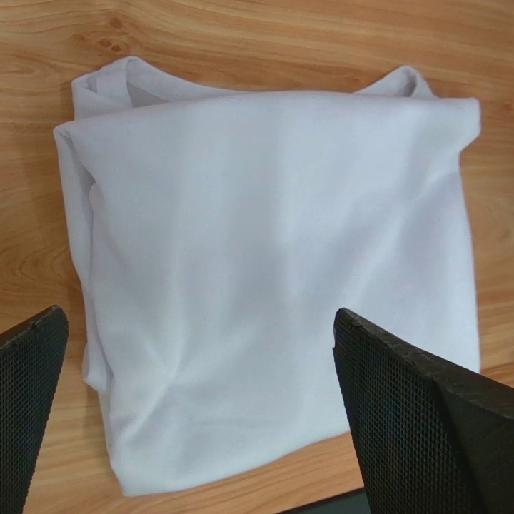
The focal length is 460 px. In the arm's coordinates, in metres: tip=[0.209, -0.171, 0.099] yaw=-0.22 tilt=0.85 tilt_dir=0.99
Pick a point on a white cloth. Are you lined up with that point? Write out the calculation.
White cloth: pixel (266, 204)
Where the gripper would land if lowered vertically: (143, 289)
Error right in the picture ≈ 0.061 m
Error up in the picture ≈ 0.039 m
Picture right, in the arm's axes = (cos(yaw), sin(yaw)) = (cos(-0.22), sin(-0.22)) = (0.976, -0.218)
Picture up, in the arm's axes = (-sin(yaw), cos(yaw)) = (0.218, 0.976)
Move = error right × picture right + error up × picture up = 0.061 × (0.976, -0.218) + 0.039 × (0.218, 0.976) = (0.068, 0.025) m
Goal = tip + move = (0.209, -0.171) + (0.068, 0.025) = (0.277, -0.146) m
Distance to move = √(0.068² + 0.025²) = 0.072 m
Lined up (within 0.02 m)? 0.072 ≥ 0.02, so no
